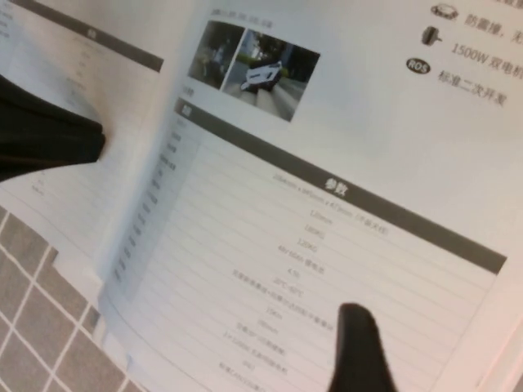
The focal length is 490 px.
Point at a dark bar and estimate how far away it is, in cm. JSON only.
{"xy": [482, 256], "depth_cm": 20.4}
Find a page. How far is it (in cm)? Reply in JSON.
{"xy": [340, 162], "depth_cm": 22.7}
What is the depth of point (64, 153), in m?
0.280
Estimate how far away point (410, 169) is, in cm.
21.5
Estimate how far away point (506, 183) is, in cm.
20.1
